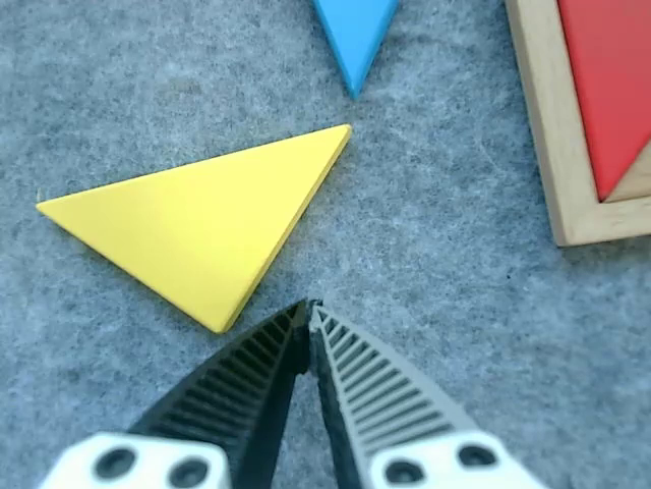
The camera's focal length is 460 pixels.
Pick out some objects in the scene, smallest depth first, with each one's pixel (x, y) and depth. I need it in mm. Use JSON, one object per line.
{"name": "red triangle block", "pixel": [608, 42], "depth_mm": 115}
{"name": "wooden puzzle tray", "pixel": [584, 70], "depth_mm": 115}
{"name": "blue triangle block", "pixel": [355, 30], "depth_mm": 123}
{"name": "yellow triangle block", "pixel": [203, 234], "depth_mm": 124}

